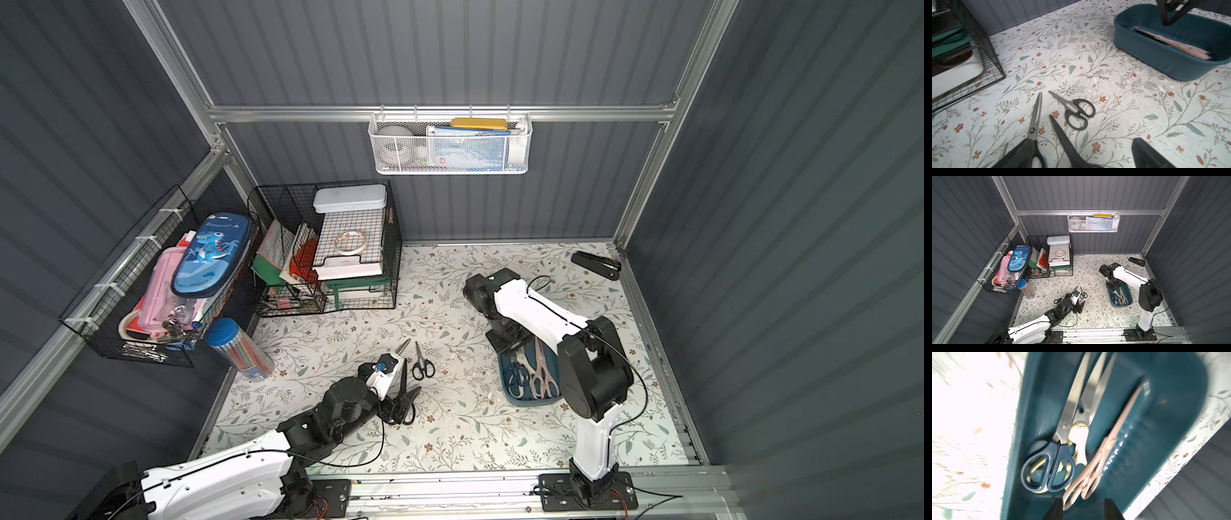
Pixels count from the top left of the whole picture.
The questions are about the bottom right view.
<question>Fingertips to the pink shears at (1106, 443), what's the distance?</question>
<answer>Estimated at 9.3 centimetres.</answer>
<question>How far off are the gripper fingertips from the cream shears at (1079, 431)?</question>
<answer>The gap is 8.1 centimetres.</answer>
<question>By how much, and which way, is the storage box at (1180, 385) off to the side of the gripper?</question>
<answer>From here, 9.7 centimetres right.</answer>
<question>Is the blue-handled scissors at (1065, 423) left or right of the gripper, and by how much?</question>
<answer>Just about 2.4 centimetres left.</answer>
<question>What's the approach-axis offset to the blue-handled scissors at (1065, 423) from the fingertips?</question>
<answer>6.9 centimetres along the approach axis.</answer>
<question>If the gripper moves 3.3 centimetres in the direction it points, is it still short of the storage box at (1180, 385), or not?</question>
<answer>Yes.</answer>
